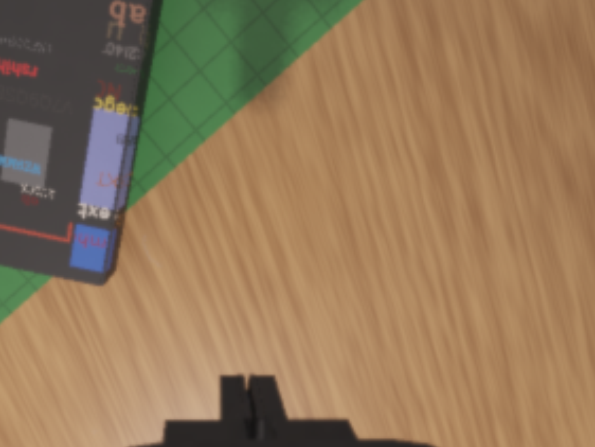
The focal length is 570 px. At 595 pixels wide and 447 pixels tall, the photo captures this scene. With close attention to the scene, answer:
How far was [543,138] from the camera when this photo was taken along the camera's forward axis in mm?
213

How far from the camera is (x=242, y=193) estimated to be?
0.665ft

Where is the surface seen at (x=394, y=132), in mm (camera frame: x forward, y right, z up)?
(207, 32, 30)

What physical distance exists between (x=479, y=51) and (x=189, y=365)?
148 mm

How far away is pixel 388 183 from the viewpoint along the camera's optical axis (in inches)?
8.22

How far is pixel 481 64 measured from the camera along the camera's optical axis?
0.679 ft

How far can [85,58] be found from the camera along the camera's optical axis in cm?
16.7

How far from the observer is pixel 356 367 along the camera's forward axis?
0.714 ft

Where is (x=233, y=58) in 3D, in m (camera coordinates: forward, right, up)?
(0.195, -0.022, 0.055)

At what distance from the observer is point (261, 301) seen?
0.209 m

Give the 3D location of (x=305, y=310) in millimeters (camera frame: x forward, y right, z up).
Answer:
(212, 3, -32)

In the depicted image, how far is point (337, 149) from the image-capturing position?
0.672 feet

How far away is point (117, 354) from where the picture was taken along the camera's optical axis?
20.5 cm
